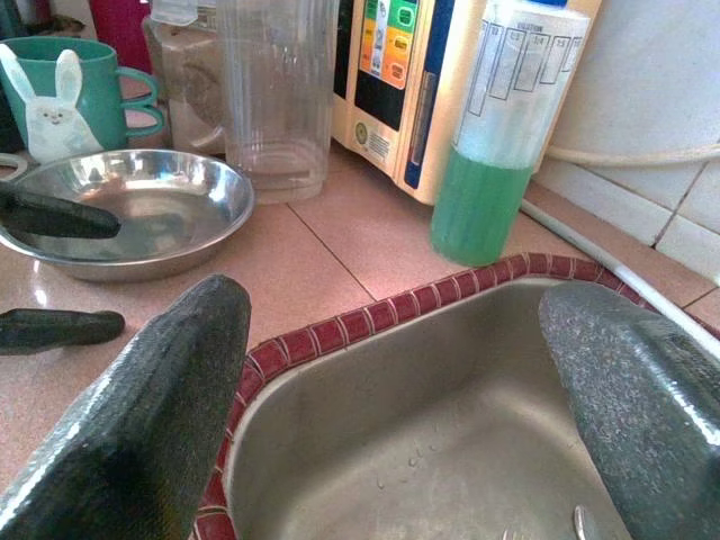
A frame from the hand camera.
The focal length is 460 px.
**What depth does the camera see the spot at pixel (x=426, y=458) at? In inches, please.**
I'd say 14.9 in.

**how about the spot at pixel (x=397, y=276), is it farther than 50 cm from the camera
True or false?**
False

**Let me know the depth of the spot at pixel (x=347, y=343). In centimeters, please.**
Around 28.0 cm.

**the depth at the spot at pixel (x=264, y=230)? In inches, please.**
Depth: 14.0 in.

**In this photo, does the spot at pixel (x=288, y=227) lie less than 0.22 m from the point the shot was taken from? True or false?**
False

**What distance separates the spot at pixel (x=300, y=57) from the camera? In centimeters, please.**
32.6 cm from the camera.

